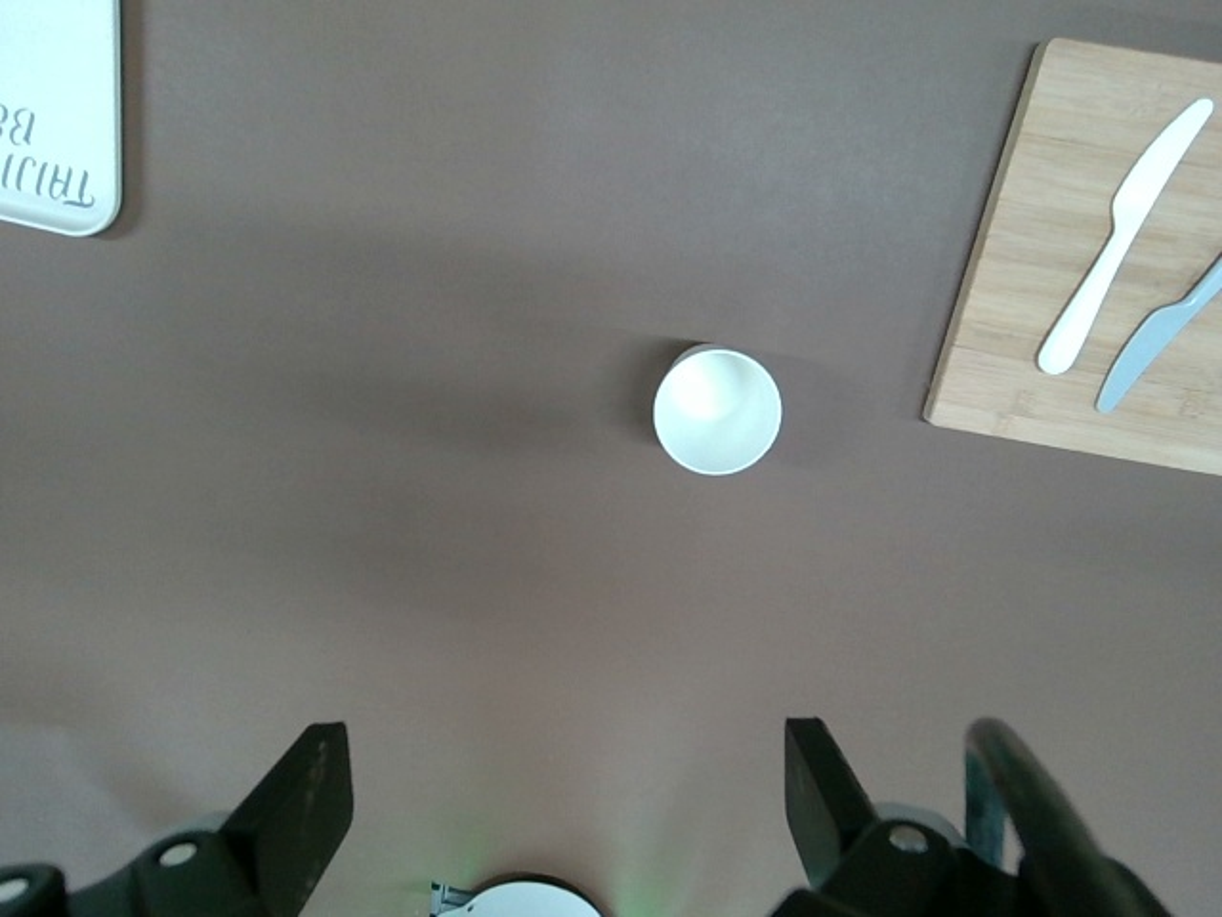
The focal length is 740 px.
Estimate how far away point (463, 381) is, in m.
0.525
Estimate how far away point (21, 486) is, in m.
0.571
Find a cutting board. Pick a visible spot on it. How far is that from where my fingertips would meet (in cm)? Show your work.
Where the fingertips would meet: at (566, 730), depth ≈ 16.4 cm
Cutting board: at (1096, 104), depth ≈ 44.0 cm
Ahead = object depth - fingertip depth = 44.0 - 16.4 = 27.6 cm
Right of the fingertips ≈ 30.0 cm
Down from the fingertips ≈ -27.5 cm
Distance = √(ahead² + right² + down²) = √(27.6² + 30.0² + (-27.5)²) = 49.2 cm
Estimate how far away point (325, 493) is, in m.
0.559
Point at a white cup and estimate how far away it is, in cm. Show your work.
Position in the image: (718, 400)
Opposite edges: (689, 469), (745, 356)
Apparent size = √((745 - 689)² + (469 - 356)²) = 126 px
Physical size ≈ 8.1 cm
Depth = focal length · physical size / apparent size = 740 · 8.1 / 126 = 47.6 cm
